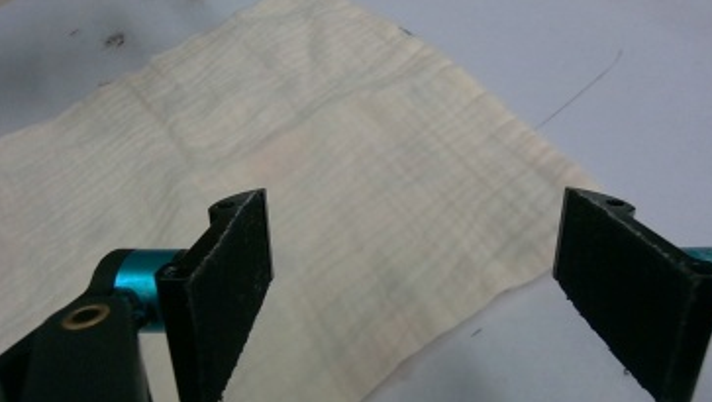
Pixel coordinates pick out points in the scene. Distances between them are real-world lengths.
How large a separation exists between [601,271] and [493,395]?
0.09 m

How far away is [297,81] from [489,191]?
0.14 meters

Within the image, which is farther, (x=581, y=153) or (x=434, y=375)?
(x=581, y=153)

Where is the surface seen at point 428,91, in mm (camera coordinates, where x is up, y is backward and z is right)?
(63, -243, 42)

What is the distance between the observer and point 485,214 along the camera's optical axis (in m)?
0.19

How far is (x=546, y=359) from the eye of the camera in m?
0.15

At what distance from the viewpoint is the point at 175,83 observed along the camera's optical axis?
0.982 feet

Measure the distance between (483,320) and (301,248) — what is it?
8.8 centimetres

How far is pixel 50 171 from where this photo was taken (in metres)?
0.28

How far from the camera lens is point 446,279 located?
0.590ft

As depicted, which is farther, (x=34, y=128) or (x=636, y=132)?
(x=34, y=128)

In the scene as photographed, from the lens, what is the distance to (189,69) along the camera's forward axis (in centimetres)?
30.5

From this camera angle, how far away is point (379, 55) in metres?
0.27

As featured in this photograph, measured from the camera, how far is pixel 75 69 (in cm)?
33.7

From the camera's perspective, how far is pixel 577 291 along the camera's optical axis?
9.4 cm

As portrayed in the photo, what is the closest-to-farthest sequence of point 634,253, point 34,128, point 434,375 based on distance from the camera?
point 634,253, point 434,375, point 34,128

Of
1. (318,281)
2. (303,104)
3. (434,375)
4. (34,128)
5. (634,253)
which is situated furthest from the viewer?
(34,128)

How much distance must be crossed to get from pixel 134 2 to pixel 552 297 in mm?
405

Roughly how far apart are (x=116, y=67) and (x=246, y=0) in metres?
0.11

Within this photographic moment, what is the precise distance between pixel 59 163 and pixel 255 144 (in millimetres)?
136

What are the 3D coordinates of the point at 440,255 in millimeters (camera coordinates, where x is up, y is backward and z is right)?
(-24, -186, 37)

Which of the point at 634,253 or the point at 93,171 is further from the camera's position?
the point at 93,171

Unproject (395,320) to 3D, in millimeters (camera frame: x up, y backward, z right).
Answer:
(-49, -175, 16)
